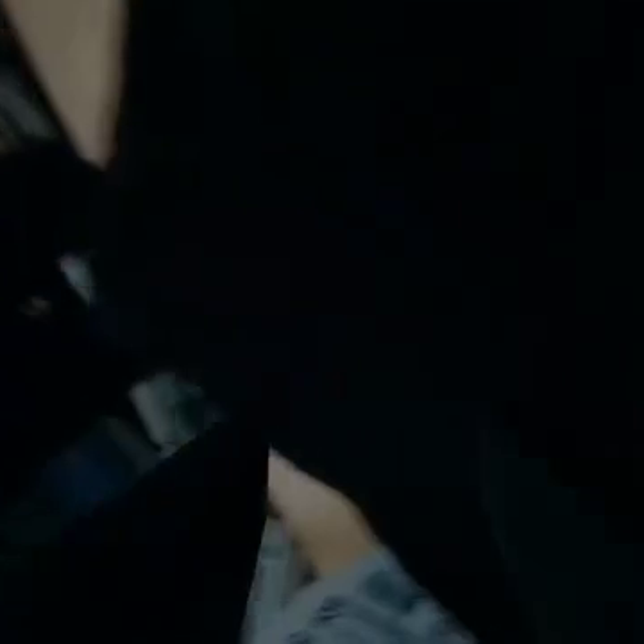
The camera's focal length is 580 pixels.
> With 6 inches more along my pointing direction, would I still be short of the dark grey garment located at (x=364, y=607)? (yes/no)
no
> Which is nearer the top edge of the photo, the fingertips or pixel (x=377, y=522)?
the fingertips
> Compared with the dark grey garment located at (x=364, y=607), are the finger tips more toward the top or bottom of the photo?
top
